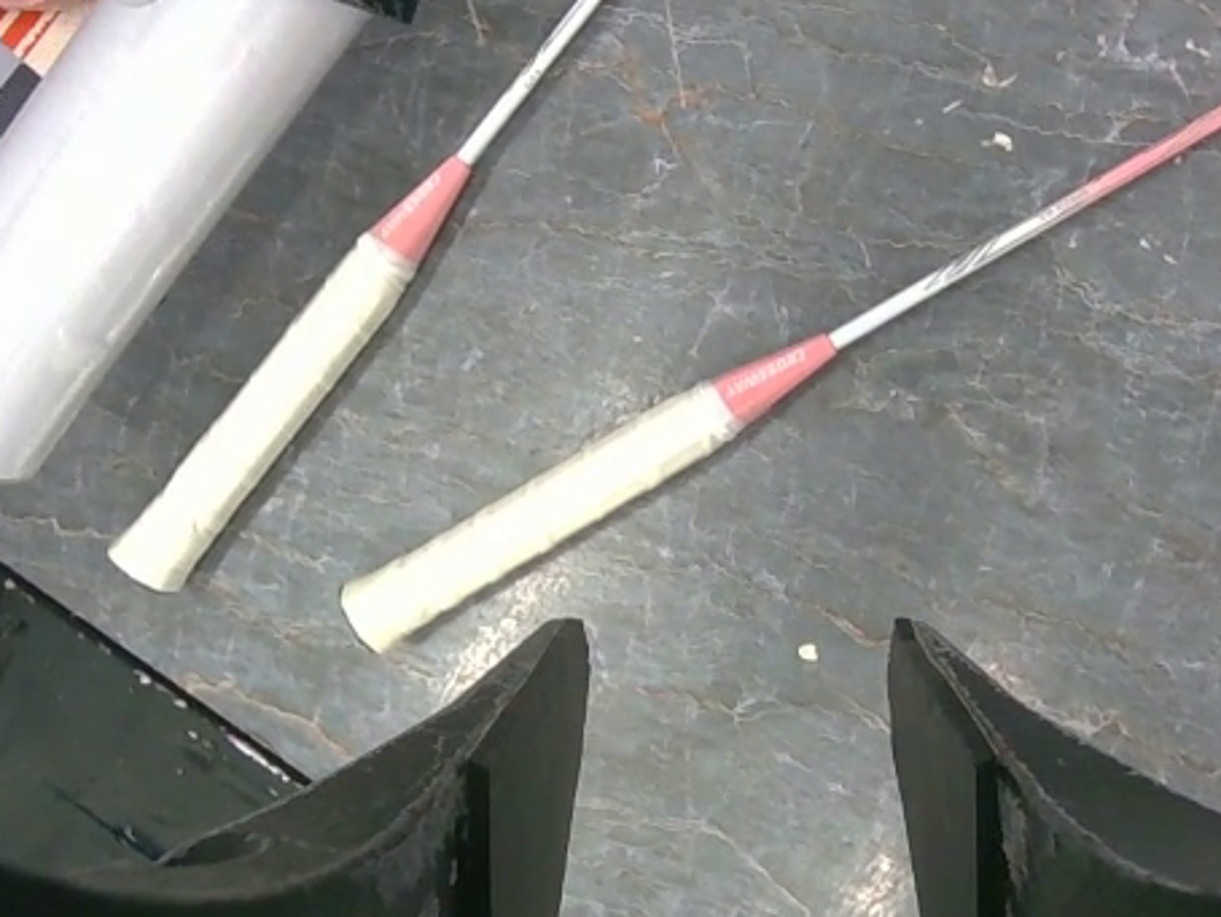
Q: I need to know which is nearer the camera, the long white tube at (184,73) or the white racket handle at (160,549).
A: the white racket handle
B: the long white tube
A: B: the long white tube
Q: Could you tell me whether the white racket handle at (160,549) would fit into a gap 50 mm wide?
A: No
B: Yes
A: B: Yes
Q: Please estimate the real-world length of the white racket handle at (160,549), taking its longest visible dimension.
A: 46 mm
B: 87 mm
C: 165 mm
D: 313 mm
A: C: 165 mm
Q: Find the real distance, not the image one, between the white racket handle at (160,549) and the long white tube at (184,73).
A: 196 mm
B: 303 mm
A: A: 196 mm
